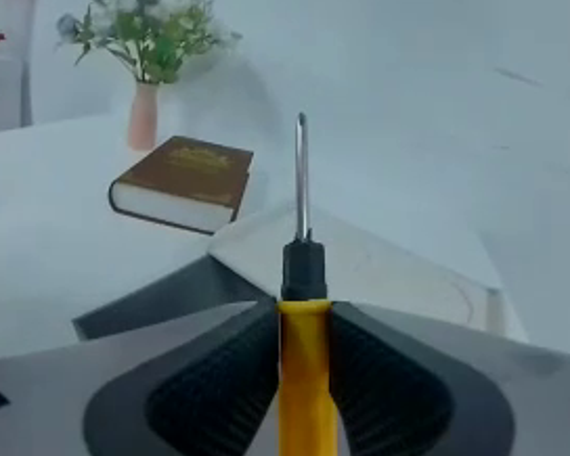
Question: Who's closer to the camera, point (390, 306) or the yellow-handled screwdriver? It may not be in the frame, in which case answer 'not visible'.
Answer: the yellow-handled screwdriver

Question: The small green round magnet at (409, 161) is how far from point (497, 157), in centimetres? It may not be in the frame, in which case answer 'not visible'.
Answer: not visible

